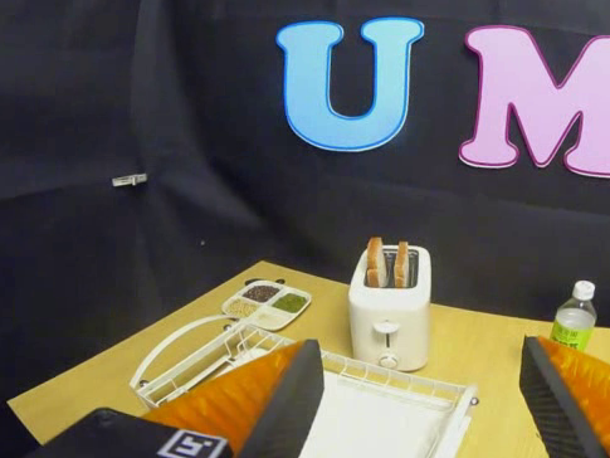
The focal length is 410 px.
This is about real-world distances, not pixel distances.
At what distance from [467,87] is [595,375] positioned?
2.263 feet

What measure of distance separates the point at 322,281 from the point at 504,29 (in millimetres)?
681

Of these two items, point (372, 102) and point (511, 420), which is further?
point (372, 102)

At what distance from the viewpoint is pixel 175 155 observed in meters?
1.050

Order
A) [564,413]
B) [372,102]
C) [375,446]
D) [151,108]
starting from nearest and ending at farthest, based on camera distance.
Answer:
[564,413]
[375,446]
[372,102]
[151,108]

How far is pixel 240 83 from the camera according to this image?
89.7cm

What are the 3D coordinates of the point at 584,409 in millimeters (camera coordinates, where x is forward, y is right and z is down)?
(82, 68, 59)

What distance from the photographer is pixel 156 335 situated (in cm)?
71.5

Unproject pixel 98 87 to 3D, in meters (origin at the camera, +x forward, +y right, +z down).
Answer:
(0.901, -0.555, -0.371)

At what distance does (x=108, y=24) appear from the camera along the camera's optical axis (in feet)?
2.837

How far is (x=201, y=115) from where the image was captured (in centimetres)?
98.4

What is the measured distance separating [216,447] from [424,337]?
0.541 m

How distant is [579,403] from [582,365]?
0.022 m

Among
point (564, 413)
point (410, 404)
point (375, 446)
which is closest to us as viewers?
point (564, 413)

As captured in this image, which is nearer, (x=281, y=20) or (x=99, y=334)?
(x=281, y=20)

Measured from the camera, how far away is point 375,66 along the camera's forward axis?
72.9 centimetres

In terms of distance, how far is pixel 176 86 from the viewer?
0.995 metres

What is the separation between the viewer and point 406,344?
0.562 metres

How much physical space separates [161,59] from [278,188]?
1.723 feet

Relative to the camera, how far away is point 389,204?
816 mm

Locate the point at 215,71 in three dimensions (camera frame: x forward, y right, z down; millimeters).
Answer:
(922, -239, -420)

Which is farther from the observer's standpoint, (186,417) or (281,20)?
(281,20)

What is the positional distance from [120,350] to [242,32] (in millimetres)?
797
